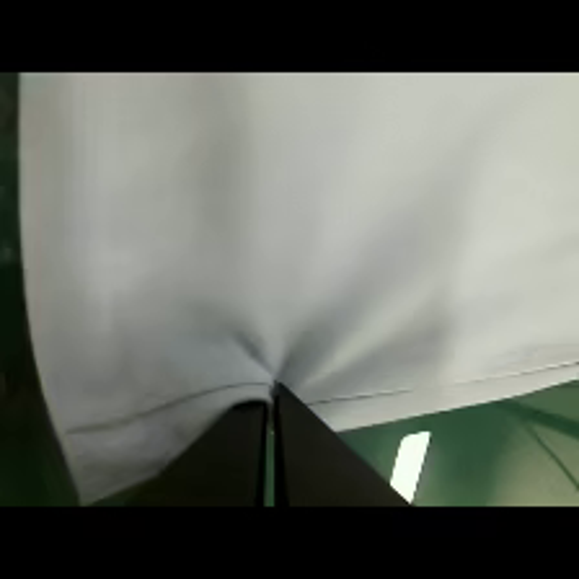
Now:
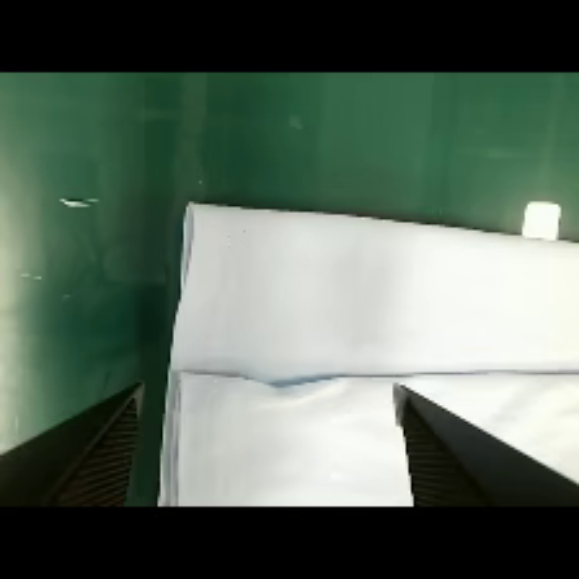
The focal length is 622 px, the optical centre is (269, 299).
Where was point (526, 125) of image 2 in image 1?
out of view
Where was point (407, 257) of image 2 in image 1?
out of view
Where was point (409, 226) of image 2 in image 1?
out of view
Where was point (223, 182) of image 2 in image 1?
out of view
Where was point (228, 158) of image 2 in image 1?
out of view
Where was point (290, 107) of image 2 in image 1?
out of view
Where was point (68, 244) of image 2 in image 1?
out of view
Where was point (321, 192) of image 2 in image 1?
out of view
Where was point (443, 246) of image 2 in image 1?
out of view
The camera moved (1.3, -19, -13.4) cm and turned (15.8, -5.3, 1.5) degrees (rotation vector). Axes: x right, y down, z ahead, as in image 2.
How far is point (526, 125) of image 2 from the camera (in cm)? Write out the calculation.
In image 1: out of view, so can't triangulate
Depth ≈ 27.8 cm
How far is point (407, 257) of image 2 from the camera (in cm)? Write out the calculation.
In image 1: out of view, so can't triangulate
Depth ≈ 26.9 cm
